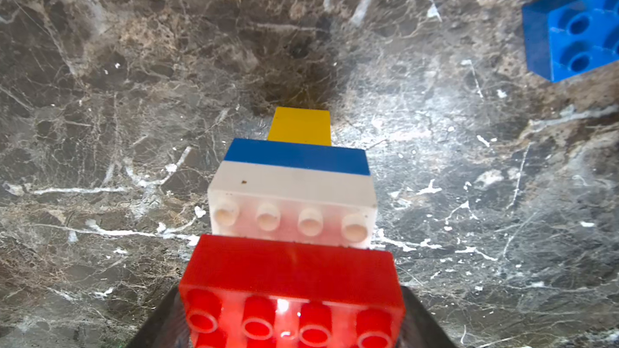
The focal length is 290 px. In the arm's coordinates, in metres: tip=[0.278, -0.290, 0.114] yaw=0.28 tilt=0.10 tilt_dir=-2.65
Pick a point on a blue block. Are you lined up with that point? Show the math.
Blue block: pixel (581, 23)
Going straight down, the gripper lands at: (288, 305)
Error right in the image ≈ 0.115 m
Error up in the image ≈ 0.073 m
Image right, in the arm's axes = (cos(yaw), sin(yaw)) = (cos(0.28), sin(0.28)) = (0.961, 0.276)
Image up, in the arm's axes = (-sin(yaw), cos(yaw)) = (-0.276, 0.961)
Move = error right × image right + error up × image up = 0.115 × (0.961, 0.276) + 0.073 × (-0.276, 0.961) = (0.090, 0.102) m
Goal = tip + move = (0.278, -0.290) + (0.090, 0.102) = (0.368, -0.188) m
Distance to move = √(0.090² + 0.102²) = 0.136 m
Lined up (within 0.02 m)? 0.136 ≥ 0.02, so no
